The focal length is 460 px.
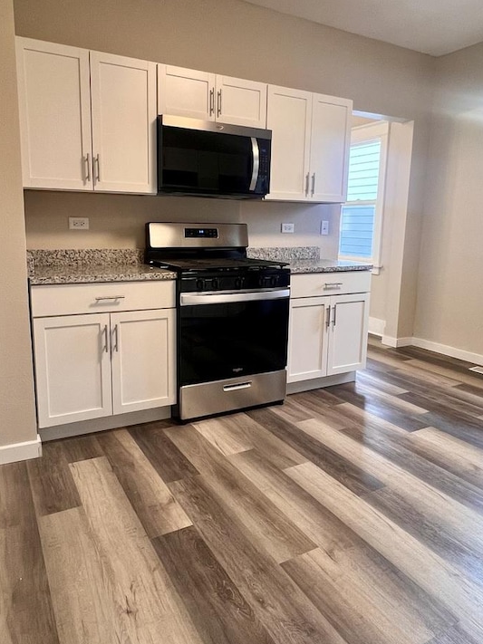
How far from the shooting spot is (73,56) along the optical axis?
2.33 metres

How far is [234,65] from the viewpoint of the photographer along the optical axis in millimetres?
3128

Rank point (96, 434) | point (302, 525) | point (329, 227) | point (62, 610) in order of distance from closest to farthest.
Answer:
point (62, 610) < point (302, 525) < point (96, 434) < point (329, 227)

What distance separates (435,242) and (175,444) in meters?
3.20

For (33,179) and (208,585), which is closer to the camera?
(208,585)

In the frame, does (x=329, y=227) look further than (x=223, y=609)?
Yes

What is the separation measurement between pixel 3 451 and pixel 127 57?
2.23m

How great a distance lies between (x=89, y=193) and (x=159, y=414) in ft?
4.69

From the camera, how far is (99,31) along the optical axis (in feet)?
8.83

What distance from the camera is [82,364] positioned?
7.92 feet

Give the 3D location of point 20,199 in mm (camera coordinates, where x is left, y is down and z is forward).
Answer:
(1018, -564, 2070)

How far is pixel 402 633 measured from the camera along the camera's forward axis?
1.38 meters

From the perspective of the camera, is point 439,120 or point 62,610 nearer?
point 62,610

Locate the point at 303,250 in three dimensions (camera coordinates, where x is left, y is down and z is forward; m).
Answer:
(-0.50, -0.58, 3.67)

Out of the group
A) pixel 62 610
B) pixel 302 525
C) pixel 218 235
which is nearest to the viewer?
pixel 62 610

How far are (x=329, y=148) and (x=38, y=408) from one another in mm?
2542

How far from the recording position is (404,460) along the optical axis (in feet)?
7.78

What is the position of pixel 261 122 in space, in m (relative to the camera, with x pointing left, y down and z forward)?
(-0.13, -1.31, 2.94)

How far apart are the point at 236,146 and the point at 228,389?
1513 millimetres

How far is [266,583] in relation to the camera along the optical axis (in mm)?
1558

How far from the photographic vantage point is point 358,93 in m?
3.70

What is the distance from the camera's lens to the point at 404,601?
4.90 feet

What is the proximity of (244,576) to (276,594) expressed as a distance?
0.13m
